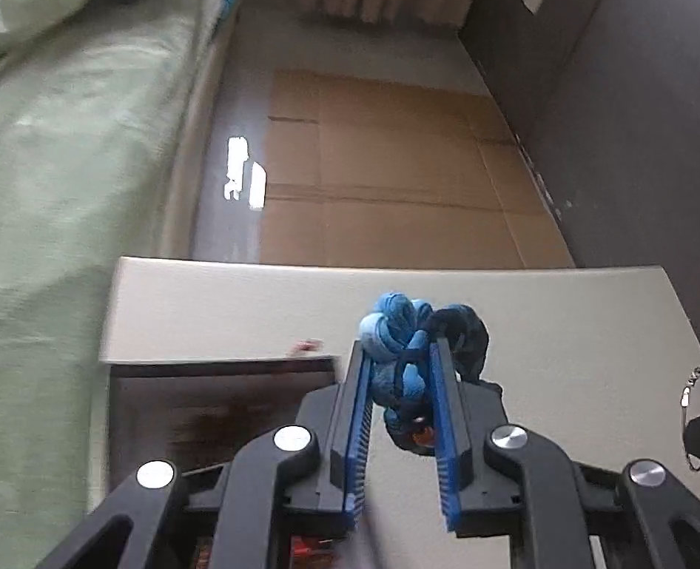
**Question:** The surface at 70,205 and the surface at 49,319: which of them is farther from the lens?
**Answer:** the surface at 70,205

**Question:** The surface at 56,274 and the surface at 556,195: which of them is farther from the lens?
**Answer:** the surface at 556,195

**Question:** The surface at 264,321 and the surface at 174,420: which of them is farther from the lens?
**Answer:** the surface at 264,321

